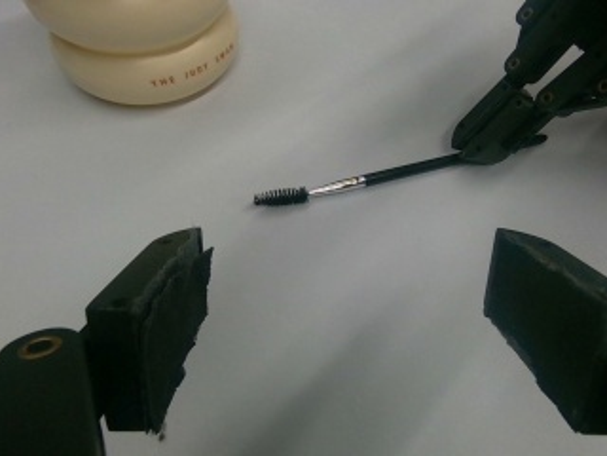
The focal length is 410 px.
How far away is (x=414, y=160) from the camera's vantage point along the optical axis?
0.738 ft

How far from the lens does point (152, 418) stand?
7.0cm

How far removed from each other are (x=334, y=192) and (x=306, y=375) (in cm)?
9.1

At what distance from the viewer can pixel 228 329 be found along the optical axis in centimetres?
17.1

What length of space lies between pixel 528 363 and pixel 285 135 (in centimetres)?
17.6

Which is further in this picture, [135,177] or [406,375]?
[135,177]

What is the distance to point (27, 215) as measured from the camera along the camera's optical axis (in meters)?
0.195

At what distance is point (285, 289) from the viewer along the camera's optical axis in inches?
7.15

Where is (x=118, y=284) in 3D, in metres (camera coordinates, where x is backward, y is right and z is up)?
(-0.073, -0.033, -0.010)

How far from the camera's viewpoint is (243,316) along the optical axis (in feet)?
0.573

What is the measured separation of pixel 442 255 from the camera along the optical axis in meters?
0.194

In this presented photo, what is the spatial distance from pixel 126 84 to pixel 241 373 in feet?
0.507

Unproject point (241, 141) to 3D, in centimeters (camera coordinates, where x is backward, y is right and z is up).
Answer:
(-22.7, -3.4, 4.7)

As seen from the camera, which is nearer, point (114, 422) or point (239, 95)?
point (114, 422)

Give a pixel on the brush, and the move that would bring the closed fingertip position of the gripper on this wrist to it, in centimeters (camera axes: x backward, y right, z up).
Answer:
(355, 179), offset (-9.9, 1.5, 3.3)

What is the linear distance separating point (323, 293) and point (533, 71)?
0.478 ft

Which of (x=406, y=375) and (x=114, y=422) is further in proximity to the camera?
(x=406, y=375)

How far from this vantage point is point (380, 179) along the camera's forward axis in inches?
8.42
